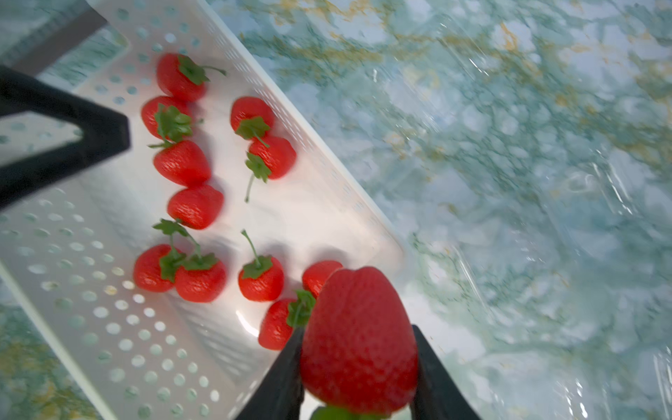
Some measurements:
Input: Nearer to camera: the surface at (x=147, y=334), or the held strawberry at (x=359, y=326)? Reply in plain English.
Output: Of the two, the surface at (x=147, y=334) and the held strawberry at (x=359, y=326), the one nearest the camera is the held strawberry at (x=359, y=326).
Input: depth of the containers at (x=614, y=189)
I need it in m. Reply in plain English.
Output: Relative to the camera, the containers at (x=614, y=189) sits at a depth of 0.273 metres.
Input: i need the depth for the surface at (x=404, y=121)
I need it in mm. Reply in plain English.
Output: In this image, the depth of the surface at (x=404, y=121) is roughly 267 millimetres.
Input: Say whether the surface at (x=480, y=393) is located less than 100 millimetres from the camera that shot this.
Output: no
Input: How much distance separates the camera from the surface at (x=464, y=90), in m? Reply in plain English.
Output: The camera sees the surface at (x=464, y=90) at a depth of 0.276 metres.
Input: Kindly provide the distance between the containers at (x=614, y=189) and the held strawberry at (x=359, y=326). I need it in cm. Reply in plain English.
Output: Measured point to point, the containers at (x=614, y=189) and the held strawberry at (x=359, y=326) are 37.1 centimetres apart.
